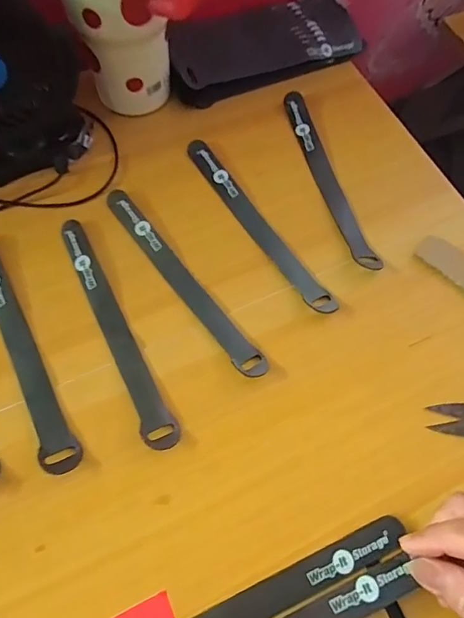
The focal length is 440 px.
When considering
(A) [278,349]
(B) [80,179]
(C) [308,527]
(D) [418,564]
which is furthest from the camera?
(B) [80,179]

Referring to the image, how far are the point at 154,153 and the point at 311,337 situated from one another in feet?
0.71

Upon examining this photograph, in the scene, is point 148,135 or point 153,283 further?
point 148,135

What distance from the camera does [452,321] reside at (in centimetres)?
34.3

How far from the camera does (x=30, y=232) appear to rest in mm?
359

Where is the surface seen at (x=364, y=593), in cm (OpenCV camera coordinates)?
(7.7, 16.5, 25.8)

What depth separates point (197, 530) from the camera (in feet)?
0.93

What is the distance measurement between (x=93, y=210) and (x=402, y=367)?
10.83 inches

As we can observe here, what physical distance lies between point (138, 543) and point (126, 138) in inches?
12.95

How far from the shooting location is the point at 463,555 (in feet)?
0.79

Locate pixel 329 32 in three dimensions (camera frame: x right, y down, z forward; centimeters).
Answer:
(10.2, -29.0, 45.6)

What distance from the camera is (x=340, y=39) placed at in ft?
1.49

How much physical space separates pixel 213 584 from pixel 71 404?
147mm

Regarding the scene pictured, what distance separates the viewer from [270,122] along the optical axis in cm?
41.1

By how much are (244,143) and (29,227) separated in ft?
0.66

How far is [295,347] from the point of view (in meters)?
0.33

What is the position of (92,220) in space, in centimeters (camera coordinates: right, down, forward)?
(-11.5, -7.3, 36.2)

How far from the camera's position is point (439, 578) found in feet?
0.82

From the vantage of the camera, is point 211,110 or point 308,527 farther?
point 211,110

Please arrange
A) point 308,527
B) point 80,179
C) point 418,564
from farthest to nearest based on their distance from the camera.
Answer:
point 80,179 → point 308,527 → point 418,564

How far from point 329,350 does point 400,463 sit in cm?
8.9

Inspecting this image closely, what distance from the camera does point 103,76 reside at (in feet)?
1.23

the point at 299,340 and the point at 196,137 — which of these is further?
the point at 196,137
